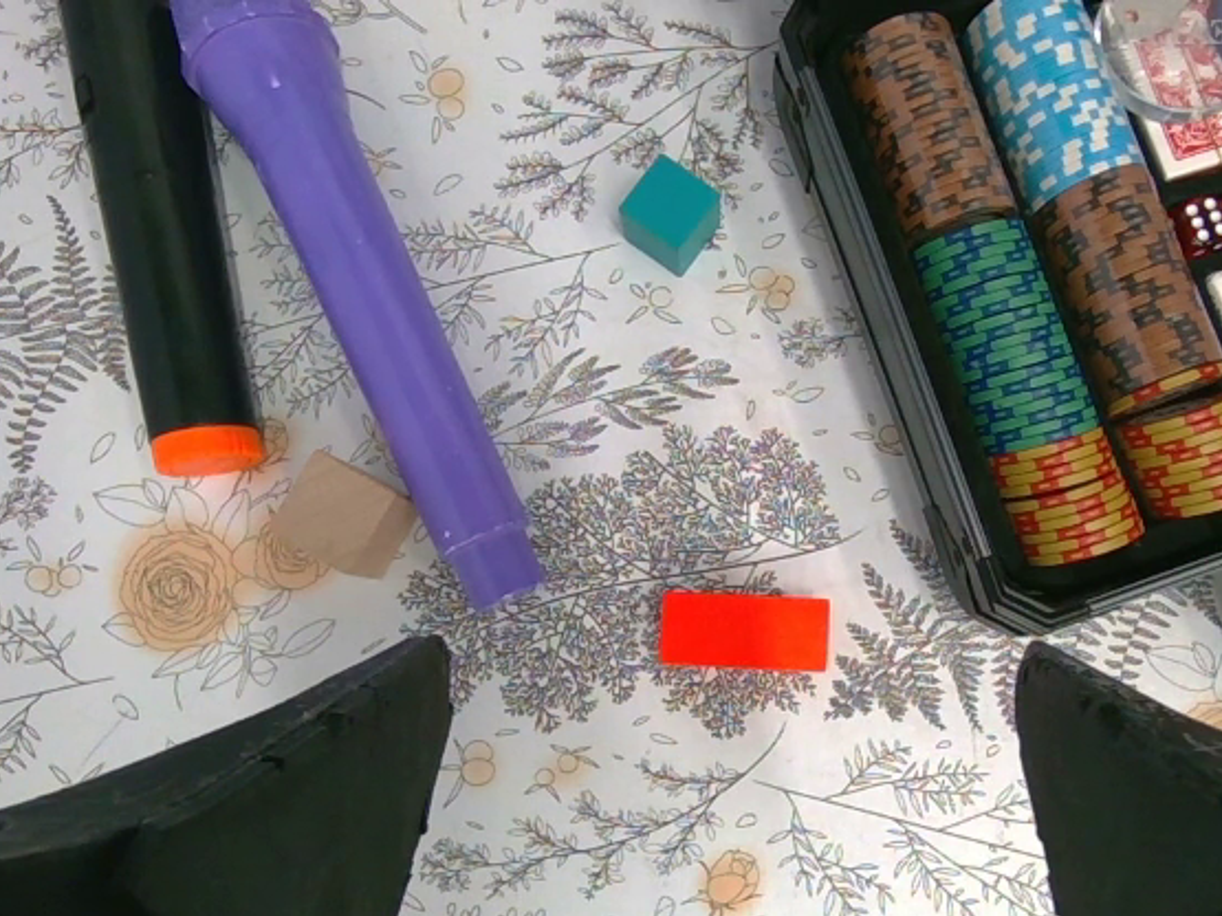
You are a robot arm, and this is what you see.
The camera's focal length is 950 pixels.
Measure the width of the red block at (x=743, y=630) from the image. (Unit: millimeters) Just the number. 26
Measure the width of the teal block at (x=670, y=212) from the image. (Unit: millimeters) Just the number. 30
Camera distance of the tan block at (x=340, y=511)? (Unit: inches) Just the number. 11.6
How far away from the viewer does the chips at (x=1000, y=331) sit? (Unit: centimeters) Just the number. 29.0
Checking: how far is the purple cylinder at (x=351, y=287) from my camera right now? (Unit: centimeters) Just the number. 30.1
